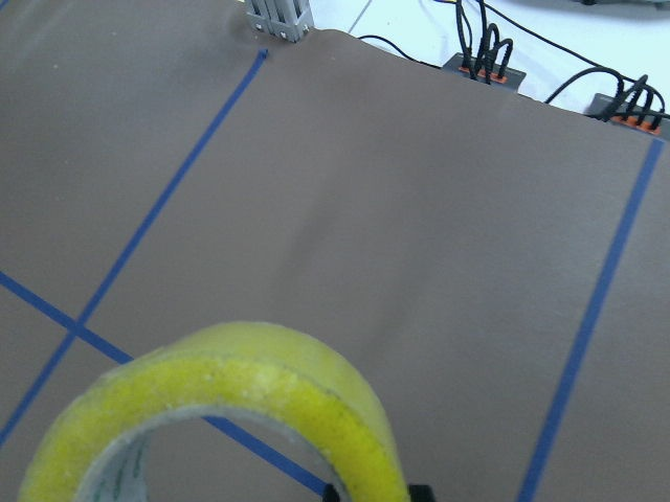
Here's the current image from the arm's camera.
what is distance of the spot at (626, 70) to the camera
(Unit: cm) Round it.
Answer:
around 57 cm
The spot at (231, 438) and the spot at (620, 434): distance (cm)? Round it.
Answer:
around 29 cm
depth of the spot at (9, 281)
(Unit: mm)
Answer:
around 490 mm
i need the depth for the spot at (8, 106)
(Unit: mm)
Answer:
around 611 mm
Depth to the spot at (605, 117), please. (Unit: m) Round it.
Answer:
around 0.52 m
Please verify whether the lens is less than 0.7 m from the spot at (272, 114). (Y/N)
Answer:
Y
